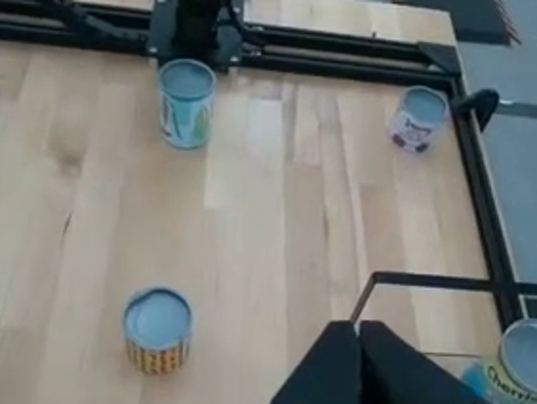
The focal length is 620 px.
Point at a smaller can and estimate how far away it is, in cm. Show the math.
Pixel: (160, 309)
Opposite edges: (158, 288), (158, 372)
Apparent span = 372 - 288 = 84 px
Physical span: about 7.8 cm
Depth = focal length * physical span / apparent span = 620 * 7.8 / 84 = 57.6 cm
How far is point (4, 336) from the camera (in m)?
0.589
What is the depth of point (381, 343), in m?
0.094
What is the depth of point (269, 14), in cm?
91.6
